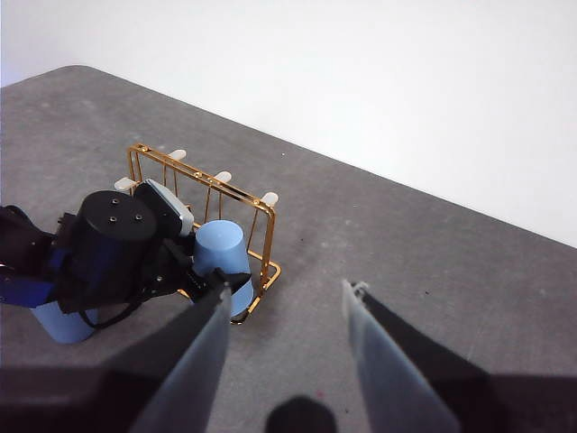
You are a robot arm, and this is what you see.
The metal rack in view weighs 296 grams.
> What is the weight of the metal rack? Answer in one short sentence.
The metal rack weighs 296 grams.
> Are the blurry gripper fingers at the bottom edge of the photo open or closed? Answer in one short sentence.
The gripper is open, with a gap between its two fingers.
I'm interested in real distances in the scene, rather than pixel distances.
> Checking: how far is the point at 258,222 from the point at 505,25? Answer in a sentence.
The estimated distance from the point at 505,25 to the point at 258,222 is 0.514 metres.
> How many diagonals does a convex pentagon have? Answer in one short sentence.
A convex pentagon has five diagonals.
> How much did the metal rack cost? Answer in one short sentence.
The photo can't show what the rack cost, so I can't tell.
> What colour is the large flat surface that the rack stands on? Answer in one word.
Grey
